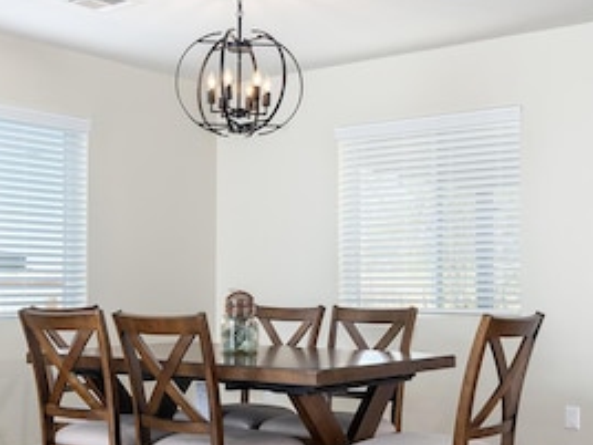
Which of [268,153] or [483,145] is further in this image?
[268,153]

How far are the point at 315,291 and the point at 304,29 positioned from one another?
1765 millimetres

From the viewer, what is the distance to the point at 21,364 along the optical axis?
16.8 feet

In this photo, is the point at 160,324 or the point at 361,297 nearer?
the point at 160,324

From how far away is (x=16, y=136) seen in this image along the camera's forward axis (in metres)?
5.23

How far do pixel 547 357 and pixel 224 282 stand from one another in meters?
2.41

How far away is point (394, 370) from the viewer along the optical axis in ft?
11.2

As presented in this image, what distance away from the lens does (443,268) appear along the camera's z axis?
5443mm

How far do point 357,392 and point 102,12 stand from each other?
2.40m

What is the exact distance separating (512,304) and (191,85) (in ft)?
8.67

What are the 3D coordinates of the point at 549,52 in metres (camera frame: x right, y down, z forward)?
(1.39, -0.93, 5.11)

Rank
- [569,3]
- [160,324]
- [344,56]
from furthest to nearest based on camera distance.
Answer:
1. [344,56]
2. [569,3]
3. [160,324]

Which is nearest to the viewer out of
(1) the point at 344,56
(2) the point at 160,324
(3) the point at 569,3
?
(2) the point at 160,324

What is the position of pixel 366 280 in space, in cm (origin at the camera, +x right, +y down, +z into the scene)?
(44, 37, 579)

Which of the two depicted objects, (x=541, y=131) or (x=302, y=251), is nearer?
(x=541, y=131)

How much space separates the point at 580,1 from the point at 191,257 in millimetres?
3013

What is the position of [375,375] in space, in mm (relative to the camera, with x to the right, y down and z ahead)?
(290, 563, 3320)

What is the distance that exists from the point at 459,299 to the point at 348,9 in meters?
1.80

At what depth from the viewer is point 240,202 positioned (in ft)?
21.0

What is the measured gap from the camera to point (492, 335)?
312 centimetres

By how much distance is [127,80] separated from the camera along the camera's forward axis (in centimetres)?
590

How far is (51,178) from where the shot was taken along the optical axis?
5410 mm

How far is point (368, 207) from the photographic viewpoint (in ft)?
19.1
